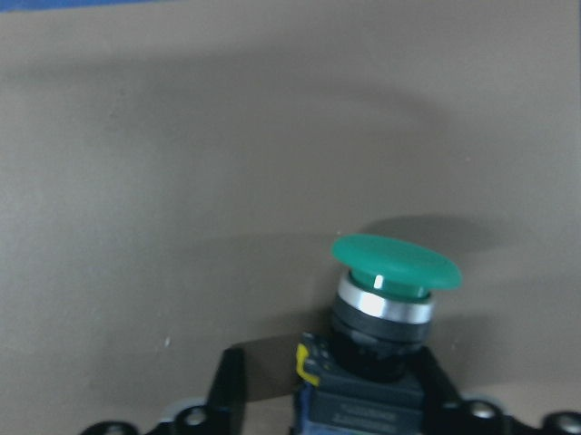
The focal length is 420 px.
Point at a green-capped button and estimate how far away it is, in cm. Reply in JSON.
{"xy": [394, 267], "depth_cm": 12.0}
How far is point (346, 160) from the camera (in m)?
0.14
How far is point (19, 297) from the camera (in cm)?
14.4
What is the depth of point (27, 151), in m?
0.14
